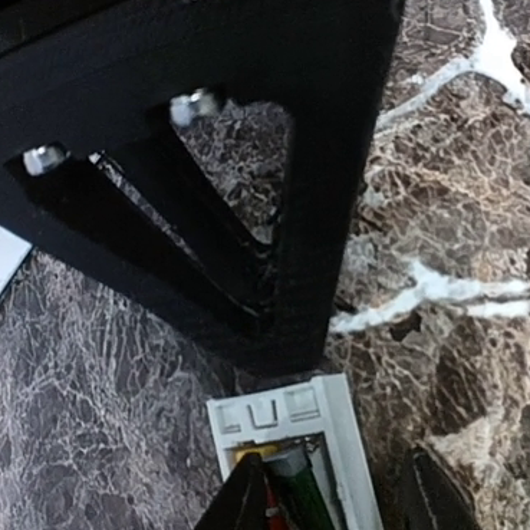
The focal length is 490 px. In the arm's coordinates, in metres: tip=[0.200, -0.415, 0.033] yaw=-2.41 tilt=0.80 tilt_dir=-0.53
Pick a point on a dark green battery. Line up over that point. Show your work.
Dark green battery: at (296, 487)
Going straight down, the gripper lands at: (338, 470)
Offset right in the image ≈ -0.009 m
Offset up in the image ≈ -0.004 m
Image right, in the arm's axes = (cos(yaw), sin(yaw)) = (cos(-2.41), sin(-2.41)) = (-0.744, -0.668)
Image up, in the arm's axes = (-sin(yaw), cos(yaw)) = (0.668, -0.744)
Move = offset right × image right + offset up × image up = -0.009 × (-0.744, -0.668) + (-0.004) × (0.668, -0.744) = (0.004, 0.009) m
Goal = tip + move = (0.200, -0.415) + (0.004, 0.009) = (0.204, -0.406) m
Length of the move = √(0.004² + 0.009²) = 0.010 m
Already lined up (within 0.02 m)? 0.010 < 0.02, so yes
